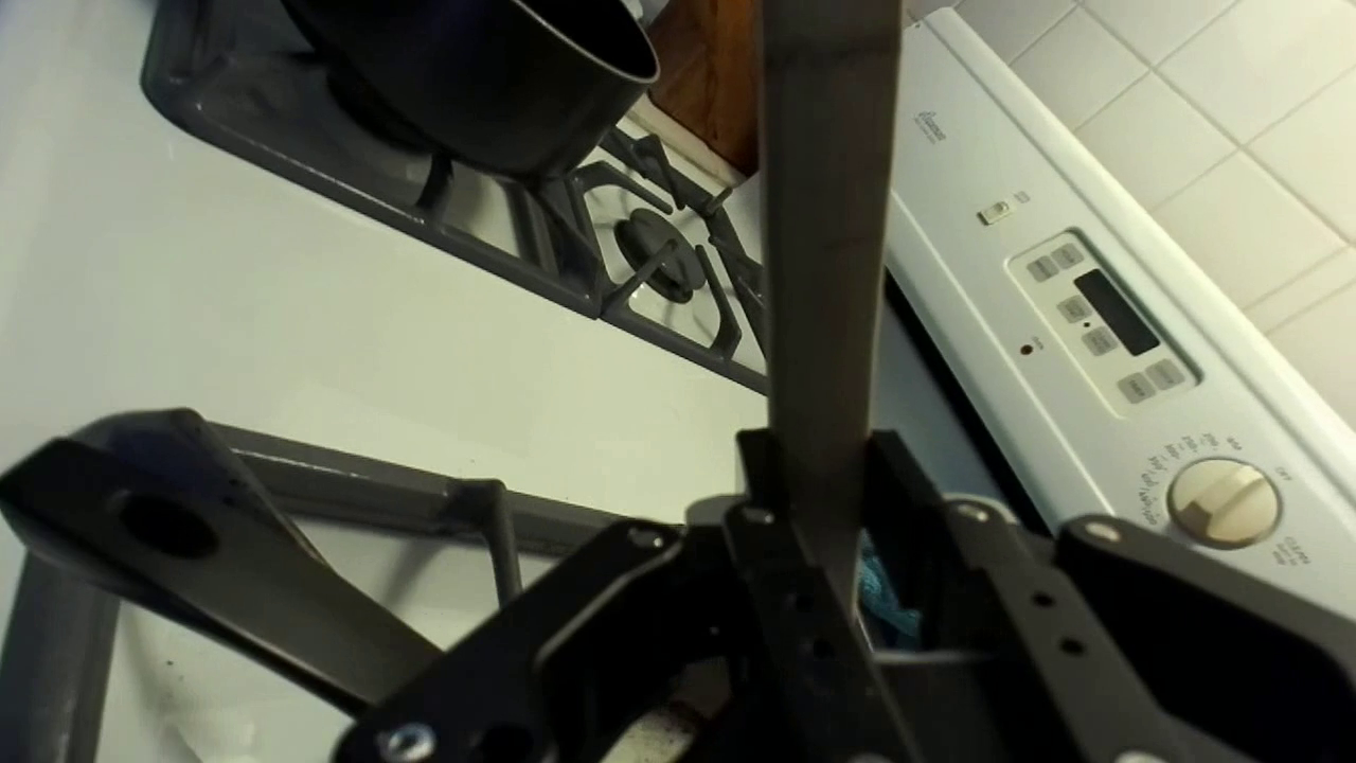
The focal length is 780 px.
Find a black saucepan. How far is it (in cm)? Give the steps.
Pixel: (496, 81)
Edges: (336, 90), (644, 90)
Size in pixels = 644 - 336 = 308 px
True size ≈ 14.5 cm
Distance = focal length · true size / size in pixels = 780 · 14.5 / 308 = 36.7 cm
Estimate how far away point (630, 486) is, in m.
0.379
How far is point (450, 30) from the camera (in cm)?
32.7
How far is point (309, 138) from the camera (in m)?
0.362
